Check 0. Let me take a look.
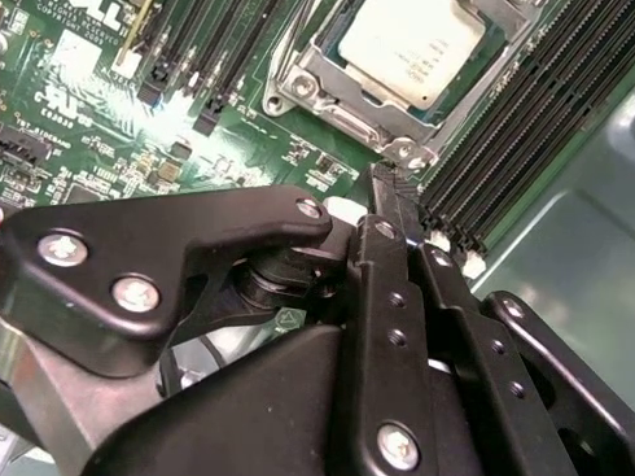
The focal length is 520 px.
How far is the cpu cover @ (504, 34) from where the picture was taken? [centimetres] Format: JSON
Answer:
{"answer_cm": 18.2}
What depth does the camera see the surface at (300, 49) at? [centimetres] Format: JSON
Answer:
{"answer_cm": 18.1}
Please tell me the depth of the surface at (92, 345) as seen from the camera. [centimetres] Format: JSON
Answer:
{"answer_cm": 6.8}
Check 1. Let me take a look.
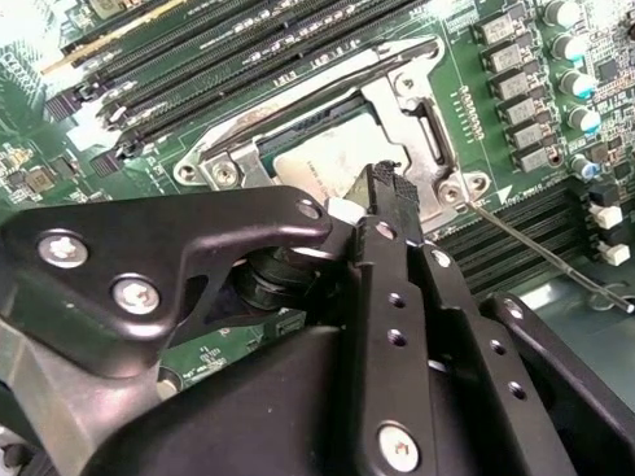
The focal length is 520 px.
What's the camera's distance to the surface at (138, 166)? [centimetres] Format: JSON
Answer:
{"answer_cm": 18.0}
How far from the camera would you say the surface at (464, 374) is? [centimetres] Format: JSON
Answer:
{"answer_cm": 9.3}
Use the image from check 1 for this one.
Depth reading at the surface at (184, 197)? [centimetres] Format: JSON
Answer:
{"answer_cm": 9.9}
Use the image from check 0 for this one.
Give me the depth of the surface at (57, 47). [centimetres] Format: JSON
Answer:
{"answer_cm": 17.7}
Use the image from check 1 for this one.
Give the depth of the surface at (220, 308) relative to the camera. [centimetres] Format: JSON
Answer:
{"answer_cm": 11.6}
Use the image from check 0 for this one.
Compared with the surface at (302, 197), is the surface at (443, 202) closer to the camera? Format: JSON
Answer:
{"answer": false}
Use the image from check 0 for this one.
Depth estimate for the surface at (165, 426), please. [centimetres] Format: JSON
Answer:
{"answer_cm": 6.2}
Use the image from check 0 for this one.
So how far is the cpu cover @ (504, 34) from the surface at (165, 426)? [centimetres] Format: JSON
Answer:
{"answer_cm": 17.7}
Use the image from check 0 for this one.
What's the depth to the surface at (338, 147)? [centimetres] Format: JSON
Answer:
{"answer_cm": 20.3}
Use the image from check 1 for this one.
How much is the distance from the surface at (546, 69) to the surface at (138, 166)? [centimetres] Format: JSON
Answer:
{"answer_cm": 14.9}
